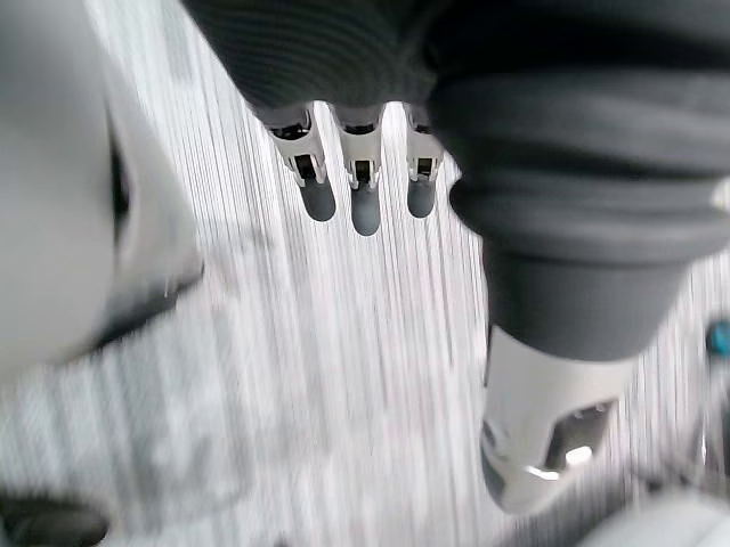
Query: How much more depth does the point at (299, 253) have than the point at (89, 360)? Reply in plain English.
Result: Relative to the camera, the point at (299, 253) is deeper than the point at (89, 360) by 15.2 cm.
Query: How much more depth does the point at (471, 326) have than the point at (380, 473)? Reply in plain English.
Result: Relative to the camera, the point at (471, 326) is deeper than the point at (380, 473) by 13.3 cm.
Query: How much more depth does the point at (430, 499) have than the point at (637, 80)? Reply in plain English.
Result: Relative to the camera, the point at (430, 499) is deeper than the point at (637, 80) by 75.2 cm.
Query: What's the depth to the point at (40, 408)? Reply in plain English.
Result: Relative to the camera, the point at (40, 408) sits at a depth of 45.0 cm.
